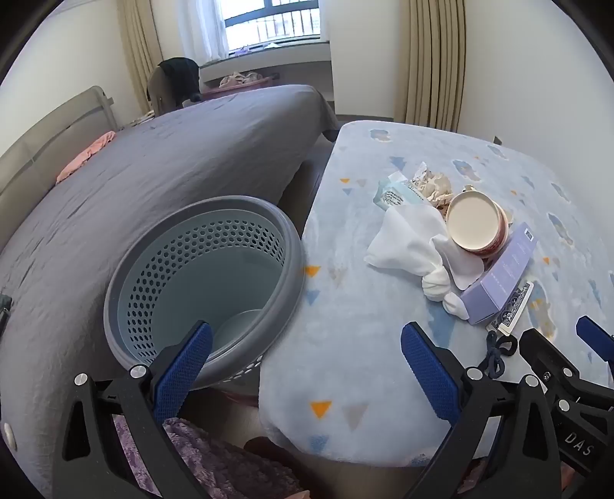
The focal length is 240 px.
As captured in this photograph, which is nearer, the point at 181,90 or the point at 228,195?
the point at 228,195

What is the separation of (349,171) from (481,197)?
237 millimetres

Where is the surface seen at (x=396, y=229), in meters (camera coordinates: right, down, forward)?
(0.082, -0.025, 0.205)

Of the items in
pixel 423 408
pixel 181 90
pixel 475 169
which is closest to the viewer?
pixel 423 408

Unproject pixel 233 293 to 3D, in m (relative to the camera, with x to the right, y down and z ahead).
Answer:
(-0.145, 0.070, 0.439)

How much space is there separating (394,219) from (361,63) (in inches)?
76.09

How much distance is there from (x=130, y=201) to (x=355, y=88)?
6.275 feet

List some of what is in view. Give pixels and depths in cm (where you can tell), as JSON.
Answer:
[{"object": "chair", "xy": [172, 85], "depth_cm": 130.7}, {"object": "grey bed", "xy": [160, 161], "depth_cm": 46.1}, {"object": "pink cloth", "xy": [86, 157]}, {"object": "barred window", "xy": [272, 19]}]

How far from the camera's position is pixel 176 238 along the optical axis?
335mm

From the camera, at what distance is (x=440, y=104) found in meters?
1.318

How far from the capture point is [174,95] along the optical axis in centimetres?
138.7

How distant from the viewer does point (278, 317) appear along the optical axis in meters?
0.191

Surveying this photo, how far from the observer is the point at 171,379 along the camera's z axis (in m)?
0.065

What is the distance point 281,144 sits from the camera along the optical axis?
27.78 inches

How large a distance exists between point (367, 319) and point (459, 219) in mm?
125

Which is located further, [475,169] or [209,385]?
[475,169]

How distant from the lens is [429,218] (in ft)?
0.670

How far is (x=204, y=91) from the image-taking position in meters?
1.874
